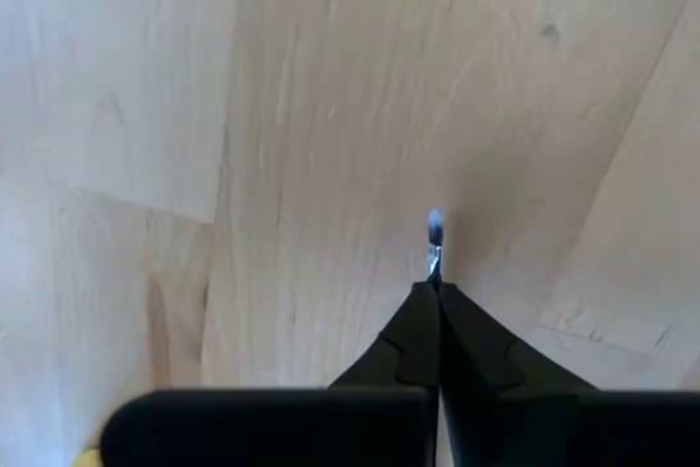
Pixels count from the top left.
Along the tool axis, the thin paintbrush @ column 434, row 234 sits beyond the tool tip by 0.7 cm.
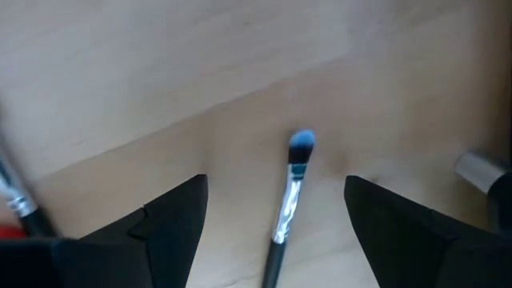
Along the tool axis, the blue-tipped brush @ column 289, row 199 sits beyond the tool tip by 0.6 cm.
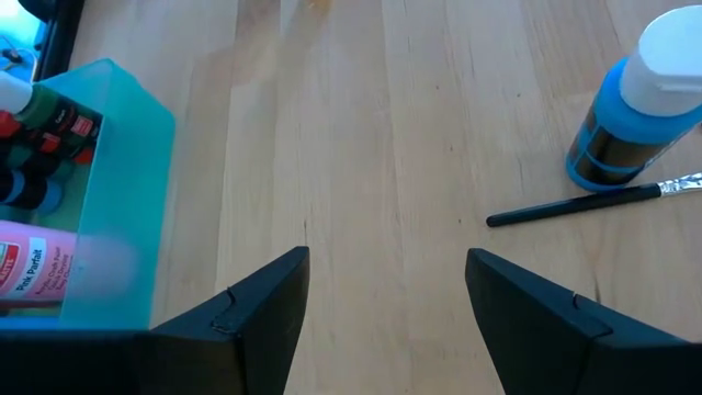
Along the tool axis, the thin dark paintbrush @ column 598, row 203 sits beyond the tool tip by 7.7 cm.
